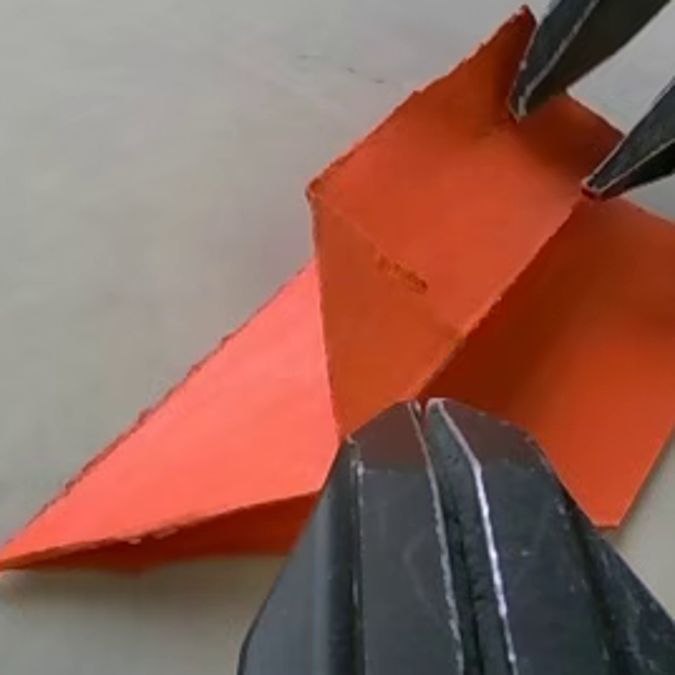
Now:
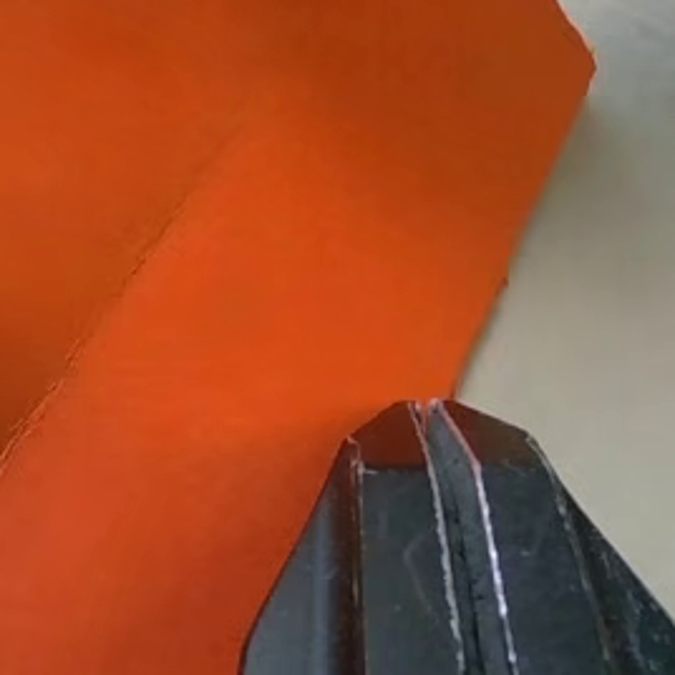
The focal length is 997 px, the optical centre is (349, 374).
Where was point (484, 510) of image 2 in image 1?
on the gripper
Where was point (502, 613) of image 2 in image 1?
on the gripper
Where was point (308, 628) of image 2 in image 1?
on the gripper
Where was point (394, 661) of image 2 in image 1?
on the gripper
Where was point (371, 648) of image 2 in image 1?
on the gripper
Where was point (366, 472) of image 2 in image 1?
on the gripper
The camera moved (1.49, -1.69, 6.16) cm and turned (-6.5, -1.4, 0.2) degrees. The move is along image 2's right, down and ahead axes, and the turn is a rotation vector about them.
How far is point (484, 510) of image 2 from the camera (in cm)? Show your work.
In image 1: it moves with the camera, so can't triangulate
Depth by eye ~ 7.1 cm
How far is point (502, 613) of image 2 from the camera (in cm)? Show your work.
In image 1: it moves with the camera, so can't triangulate
Depth by eye ~ 6.4 cm
